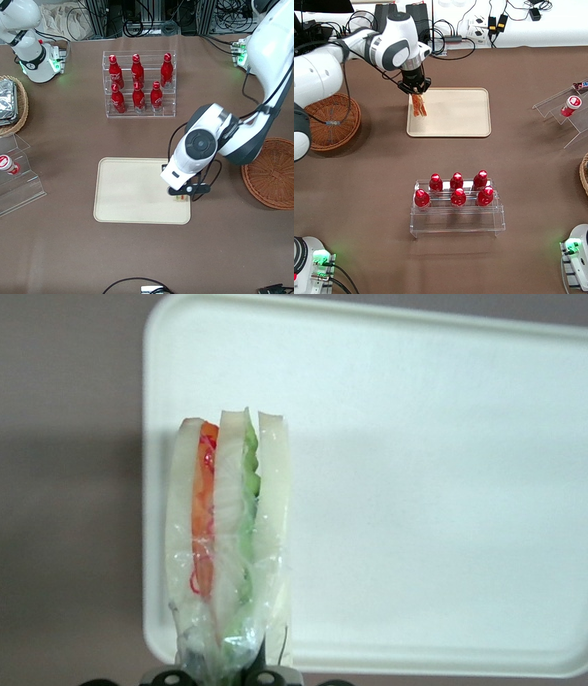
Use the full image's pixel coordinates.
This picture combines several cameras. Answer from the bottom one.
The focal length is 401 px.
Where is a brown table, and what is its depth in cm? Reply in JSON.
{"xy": [30, 472], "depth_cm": 27.6}
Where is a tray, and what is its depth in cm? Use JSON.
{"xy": [422, 472], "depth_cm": 29.3}
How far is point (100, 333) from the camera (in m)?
0.255
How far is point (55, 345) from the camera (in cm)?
25.6
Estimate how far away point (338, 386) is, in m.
0.273
